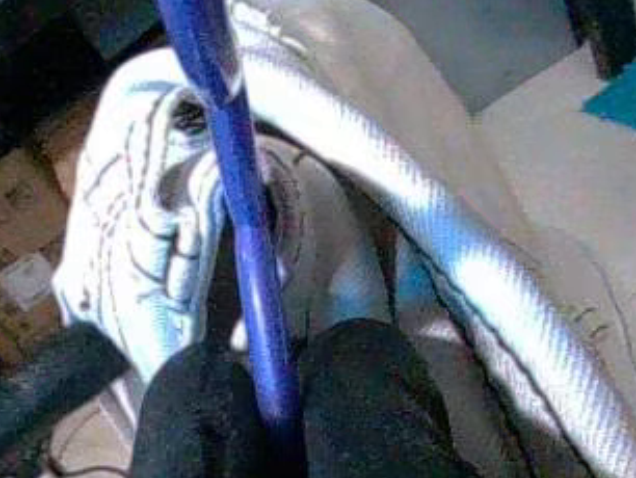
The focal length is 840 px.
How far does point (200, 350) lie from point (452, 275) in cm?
3.2

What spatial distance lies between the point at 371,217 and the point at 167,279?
29 mm

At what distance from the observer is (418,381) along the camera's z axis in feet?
0.26

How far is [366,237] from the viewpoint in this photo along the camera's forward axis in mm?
115

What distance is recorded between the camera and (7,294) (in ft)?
4.47

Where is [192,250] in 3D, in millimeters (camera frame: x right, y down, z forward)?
(-17, 2, 114)

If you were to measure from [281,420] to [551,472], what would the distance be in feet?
0.11

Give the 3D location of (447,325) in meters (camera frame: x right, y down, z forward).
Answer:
(0.016, 0.011, 0.104)

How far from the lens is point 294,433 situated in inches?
3.06

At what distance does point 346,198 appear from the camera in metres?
0.11

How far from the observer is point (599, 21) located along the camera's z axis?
133.1 centimetres

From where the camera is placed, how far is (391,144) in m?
0.11

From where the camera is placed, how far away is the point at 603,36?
135.0 cm

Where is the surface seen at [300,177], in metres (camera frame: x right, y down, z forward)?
(-0.002, -0.008, 0.113)

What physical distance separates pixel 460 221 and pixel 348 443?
0.130 feet

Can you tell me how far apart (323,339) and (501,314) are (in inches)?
0.89

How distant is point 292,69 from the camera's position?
0.12 metres
